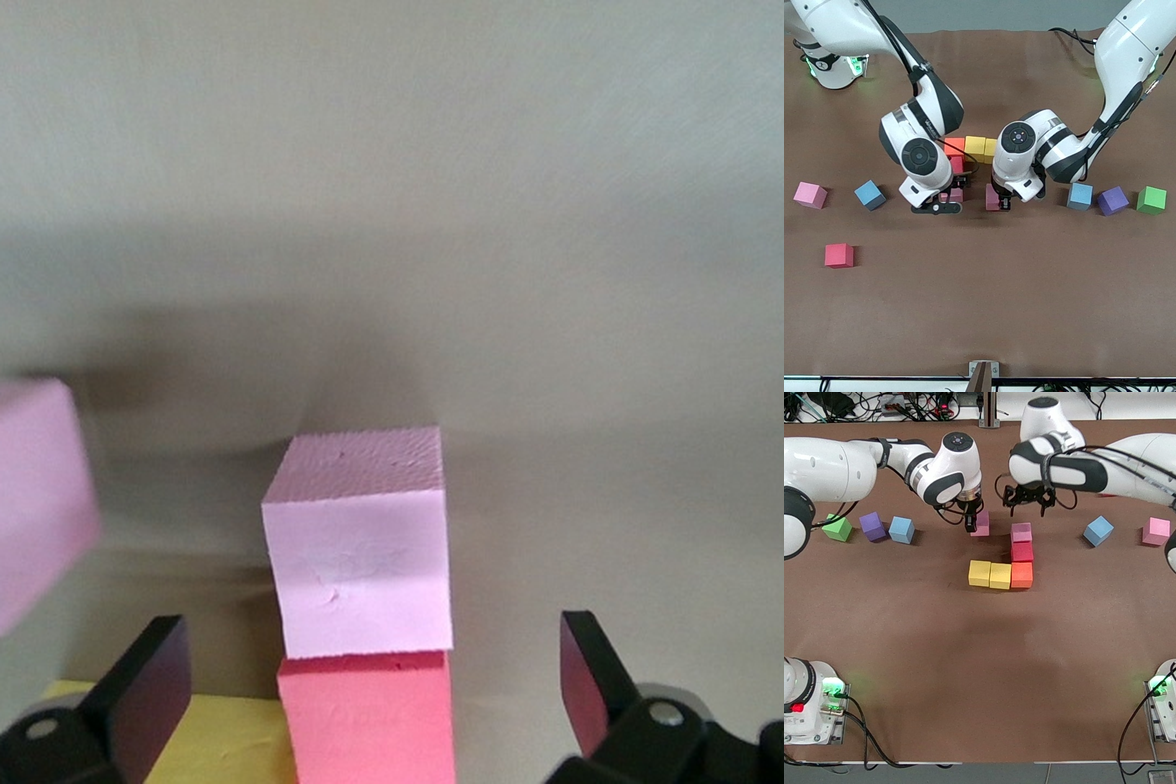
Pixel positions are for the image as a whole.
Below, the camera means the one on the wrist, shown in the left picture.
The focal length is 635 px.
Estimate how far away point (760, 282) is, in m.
0.234
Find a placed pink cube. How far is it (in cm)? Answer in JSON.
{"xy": [360, 538], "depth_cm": 20.5}
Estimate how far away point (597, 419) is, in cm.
25.3
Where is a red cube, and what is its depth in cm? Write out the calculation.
Position in the image: (365, 720)
Edge pixels: (287, 725), (451, 717)
Size in pixels = √((451 - 287)² + (725 - 717)²) = 164 px
Real size ≈ 6.1 cm
Distance = focal length × real size / size in pixels = 635 × 6.1 / 164 = 23.6 cm
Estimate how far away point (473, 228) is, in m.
0.229
